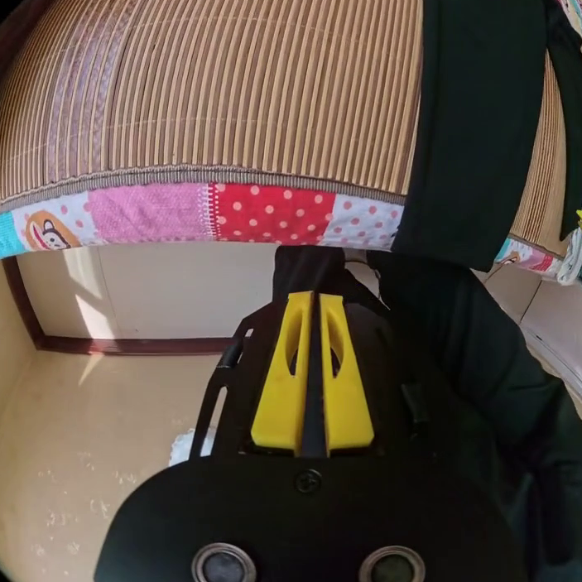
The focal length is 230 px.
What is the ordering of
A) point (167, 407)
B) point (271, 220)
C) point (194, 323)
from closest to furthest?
point (271, 220) → point (167, 407) → point (194, 323)

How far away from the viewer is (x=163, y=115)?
15.0 cm

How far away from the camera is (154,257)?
803 mm

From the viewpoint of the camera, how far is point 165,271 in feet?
2.746

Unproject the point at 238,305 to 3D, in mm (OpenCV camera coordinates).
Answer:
(-221, 58, 970)

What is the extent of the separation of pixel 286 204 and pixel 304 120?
0.079 metres

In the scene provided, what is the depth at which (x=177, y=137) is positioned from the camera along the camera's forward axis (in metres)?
0.163

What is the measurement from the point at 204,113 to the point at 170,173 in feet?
0.193

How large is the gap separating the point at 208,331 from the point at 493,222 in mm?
1045

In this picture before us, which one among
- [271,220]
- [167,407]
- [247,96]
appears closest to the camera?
[247,96]

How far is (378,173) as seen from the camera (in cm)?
20.2

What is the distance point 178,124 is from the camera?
0.515ft

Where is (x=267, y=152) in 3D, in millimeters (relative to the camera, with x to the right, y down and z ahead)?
(-23, -120, 183)

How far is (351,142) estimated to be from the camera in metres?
0.185

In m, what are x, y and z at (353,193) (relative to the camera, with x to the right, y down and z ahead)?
(0.059, -0.096, 0.209)

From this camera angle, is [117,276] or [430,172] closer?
[430,172]

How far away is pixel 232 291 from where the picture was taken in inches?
36.66

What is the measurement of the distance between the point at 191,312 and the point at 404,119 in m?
0.970

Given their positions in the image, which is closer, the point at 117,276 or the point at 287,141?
the point at 287,141

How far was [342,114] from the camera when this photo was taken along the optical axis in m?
0.171

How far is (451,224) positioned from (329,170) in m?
0.170

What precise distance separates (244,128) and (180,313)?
90.8 cm
